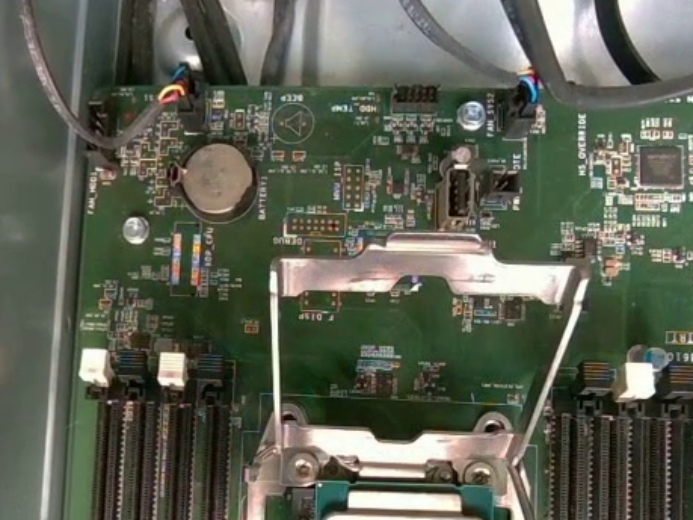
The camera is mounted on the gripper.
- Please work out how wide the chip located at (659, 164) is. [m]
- 0.011 m
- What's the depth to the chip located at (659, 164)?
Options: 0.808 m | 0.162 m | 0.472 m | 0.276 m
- 0.162 m
